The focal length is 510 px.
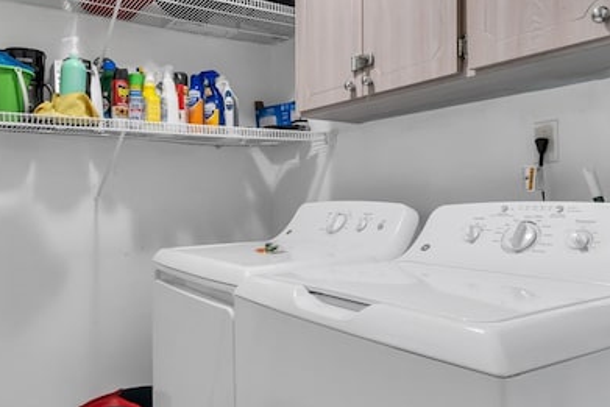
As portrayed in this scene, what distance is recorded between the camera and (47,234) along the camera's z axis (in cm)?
211

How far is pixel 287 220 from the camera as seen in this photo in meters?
2.68

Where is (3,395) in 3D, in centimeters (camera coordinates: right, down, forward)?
(-123, 78, 201)

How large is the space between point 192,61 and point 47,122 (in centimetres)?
93

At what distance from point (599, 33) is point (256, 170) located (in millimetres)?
1865

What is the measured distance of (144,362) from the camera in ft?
7.76

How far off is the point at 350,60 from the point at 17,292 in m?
1.62

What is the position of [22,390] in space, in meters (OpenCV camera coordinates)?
(-1.18, 0.78, 2.06)

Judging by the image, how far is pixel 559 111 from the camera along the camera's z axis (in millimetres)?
1522

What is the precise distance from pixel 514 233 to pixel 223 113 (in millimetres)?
1435

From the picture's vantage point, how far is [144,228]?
7.77 ft

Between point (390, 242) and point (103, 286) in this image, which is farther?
point (103, 286)

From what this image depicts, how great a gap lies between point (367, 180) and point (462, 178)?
48 cm

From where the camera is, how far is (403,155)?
2.01 metres

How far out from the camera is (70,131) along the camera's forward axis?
6.54ft

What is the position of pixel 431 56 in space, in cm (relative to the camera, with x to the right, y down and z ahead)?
(34, -40, 142)

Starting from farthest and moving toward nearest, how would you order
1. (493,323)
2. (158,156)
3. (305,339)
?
(158,156)
(305,339)
(493,323)

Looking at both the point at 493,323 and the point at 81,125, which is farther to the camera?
the point at 81,125

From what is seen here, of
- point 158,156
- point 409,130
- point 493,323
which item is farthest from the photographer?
point 158,156

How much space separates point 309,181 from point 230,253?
3.00 ft

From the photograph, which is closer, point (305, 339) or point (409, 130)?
point (305, 339)

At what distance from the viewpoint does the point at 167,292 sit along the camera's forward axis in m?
1.66

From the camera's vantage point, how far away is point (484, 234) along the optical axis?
52.2 inches
